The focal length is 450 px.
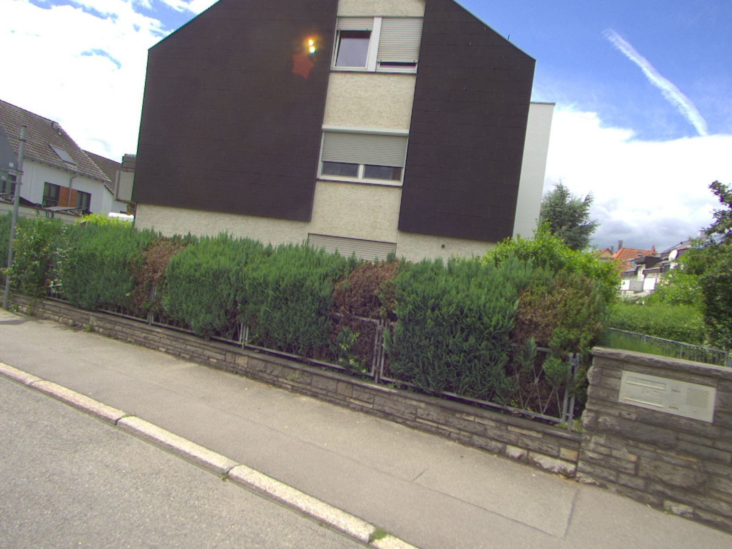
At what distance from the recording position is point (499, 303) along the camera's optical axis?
454 centimetres

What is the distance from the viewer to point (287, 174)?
1200 centimetres

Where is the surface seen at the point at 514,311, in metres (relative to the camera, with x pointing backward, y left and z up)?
(-4.43, -1.44, -0.35)

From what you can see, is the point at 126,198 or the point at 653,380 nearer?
the point at 653,380

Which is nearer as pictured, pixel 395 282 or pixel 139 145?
pixel 395 282

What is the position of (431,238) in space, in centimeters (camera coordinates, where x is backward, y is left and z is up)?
(-1131, -163, 86)

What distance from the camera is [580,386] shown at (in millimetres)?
4098

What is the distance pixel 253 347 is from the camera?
6.03 meters

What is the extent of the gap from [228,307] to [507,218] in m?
7.23

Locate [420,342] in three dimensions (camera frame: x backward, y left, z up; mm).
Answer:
(-4797, -579, -701)

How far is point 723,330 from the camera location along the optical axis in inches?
486

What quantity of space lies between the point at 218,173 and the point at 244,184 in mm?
827

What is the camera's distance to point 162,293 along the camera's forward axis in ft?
22.5

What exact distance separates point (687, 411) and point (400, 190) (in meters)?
8.67

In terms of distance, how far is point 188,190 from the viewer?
12.5m

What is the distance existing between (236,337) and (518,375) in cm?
399

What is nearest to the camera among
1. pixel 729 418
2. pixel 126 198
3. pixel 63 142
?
pixel 729 418

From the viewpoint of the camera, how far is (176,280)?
6646 mm

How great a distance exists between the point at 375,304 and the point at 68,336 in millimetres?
5206

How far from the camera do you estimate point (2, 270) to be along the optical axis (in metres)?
8.19

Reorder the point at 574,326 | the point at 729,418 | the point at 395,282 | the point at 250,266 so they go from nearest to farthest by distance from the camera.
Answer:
the point at 729,418 → the point at 574,326 → the point at 395,282 → the point at 250,266

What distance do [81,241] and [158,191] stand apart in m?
4.91

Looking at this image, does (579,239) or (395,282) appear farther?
(579,239)
